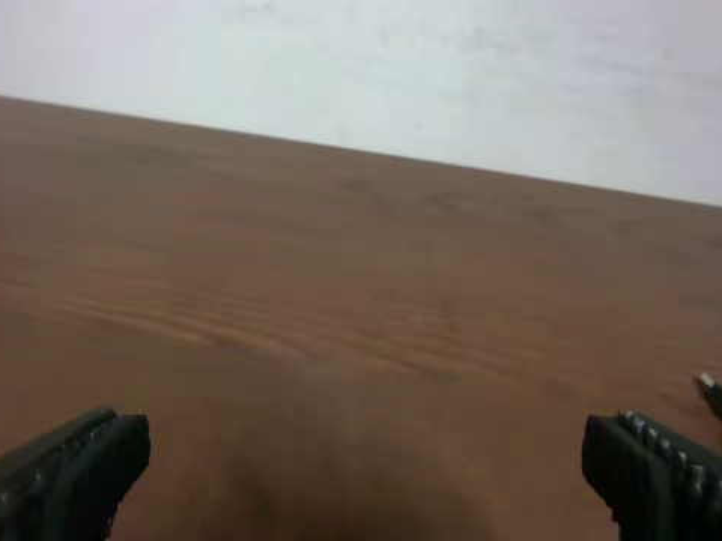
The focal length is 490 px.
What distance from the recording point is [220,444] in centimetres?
26.1

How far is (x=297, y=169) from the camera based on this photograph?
54.0cm

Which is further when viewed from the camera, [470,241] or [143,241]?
[470,241]

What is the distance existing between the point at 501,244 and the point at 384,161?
0.191 metres

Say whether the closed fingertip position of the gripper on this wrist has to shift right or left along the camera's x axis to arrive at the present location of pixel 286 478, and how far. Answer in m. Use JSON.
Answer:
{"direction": "left", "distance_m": 0.039}

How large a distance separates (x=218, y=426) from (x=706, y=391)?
12.78 inches

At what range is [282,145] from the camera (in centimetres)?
58.7

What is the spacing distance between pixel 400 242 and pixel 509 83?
0.775ft

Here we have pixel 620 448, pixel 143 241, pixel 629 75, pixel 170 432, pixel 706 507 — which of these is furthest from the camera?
pixel 629 75

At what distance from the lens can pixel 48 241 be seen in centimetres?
38.6

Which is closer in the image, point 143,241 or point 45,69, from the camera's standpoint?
point 143,241

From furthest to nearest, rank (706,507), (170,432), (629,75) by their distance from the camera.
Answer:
(629,75) > (170,432) > (706,507)

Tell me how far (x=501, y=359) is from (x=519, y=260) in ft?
0.442

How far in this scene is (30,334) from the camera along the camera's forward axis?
307mm

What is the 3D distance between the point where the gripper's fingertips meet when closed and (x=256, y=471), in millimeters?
178

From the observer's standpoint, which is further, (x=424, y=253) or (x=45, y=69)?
(x=45, y=69)

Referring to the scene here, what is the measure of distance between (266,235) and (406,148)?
0.237 meters

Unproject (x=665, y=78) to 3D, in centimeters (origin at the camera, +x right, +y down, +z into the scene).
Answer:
(32.7, -20.6, 51.4)

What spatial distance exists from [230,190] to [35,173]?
0.184 meters

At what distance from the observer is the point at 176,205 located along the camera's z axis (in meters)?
0.450

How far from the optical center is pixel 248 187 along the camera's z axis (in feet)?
1.626

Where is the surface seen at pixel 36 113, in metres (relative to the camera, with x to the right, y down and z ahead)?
(-0.385, -0.187, 0.582)

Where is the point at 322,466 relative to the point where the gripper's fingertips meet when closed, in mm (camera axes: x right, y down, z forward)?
(-21, 69, 161)

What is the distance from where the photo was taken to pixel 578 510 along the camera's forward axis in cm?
25.1

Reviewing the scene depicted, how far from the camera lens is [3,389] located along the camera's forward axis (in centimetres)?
27.2

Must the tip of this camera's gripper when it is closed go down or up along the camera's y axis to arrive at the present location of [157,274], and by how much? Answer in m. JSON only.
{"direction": "up", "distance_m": 0.031}

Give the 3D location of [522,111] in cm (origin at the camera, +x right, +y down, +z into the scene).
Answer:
(18.2, -17.9, 54.6)
